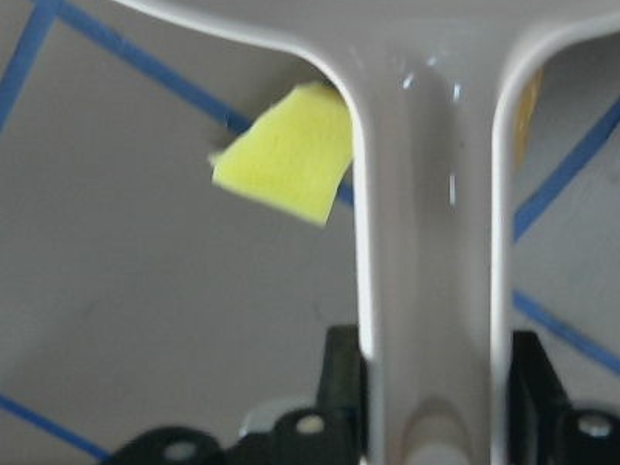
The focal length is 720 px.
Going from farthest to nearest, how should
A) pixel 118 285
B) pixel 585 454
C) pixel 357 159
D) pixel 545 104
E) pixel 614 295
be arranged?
pixel 118 285 → pixel 614 295 → pixel 545 104 → pixel 357 159 → pixel 585 454

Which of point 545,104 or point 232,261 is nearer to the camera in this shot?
point 545,104

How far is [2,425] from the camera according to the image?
1.374 feet

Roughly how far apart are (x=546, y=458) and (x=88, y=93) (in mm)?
273

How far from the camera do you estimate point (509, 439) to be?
142 millimetres

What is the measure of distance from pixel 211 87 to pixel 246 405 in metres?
0.169

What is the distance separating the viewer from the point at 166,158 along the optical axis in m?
0.337

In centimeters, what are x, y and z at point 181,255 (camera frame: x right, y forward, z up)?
(-6.2, 35.6, -1.1)

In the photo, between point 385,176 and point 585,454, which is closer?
point 585,454

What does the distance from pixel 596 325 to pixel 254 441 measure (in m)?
0.276

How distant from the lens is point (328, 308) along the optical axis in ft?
1.172

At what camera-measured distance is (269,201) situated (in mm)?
337

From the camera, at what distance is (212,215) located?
1.134ft

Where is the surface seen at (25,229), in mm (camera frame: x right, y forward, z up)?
(-137, 362, 2)

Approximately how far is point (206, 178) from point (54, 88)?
0.077 meters

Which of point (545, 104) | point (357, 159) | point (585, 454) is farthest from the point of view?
point (545, 104)

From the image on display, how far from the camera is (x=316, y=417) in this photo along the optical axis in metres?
0.111

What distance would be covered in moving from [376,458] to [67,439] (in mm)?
313

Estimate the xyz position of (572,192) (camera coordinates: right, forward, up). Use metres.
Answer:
(0.121, 0.320, 0.018)

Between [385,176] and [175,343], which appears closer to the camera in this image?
[385,176]

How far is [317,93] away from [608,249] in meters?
0.155

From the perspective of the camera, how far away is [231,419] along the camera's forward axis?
391mm

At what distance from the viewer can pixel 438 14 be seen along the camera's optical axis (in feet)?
0.478
